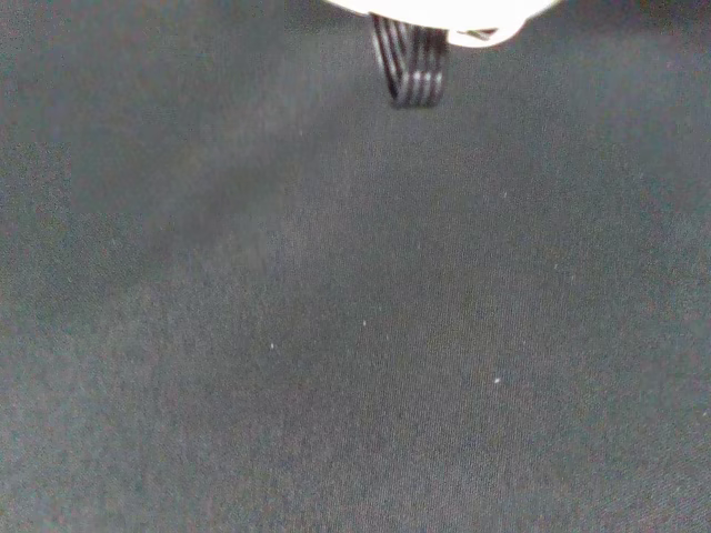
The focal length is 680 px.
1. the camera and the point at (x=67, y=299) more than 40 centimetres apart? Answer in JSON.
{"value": false}
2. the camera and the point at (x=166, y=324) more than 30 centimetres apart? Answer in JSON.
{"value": false}
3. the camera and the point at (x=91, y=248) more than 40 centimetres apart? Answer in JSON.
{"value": false}
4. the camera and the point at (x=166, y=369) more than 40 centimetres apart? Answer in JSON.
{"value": false}
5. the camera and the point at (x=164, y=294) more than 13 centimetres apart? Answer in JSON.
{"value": true}
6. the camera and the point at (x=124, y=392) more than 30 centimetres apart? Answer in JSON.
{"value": false}
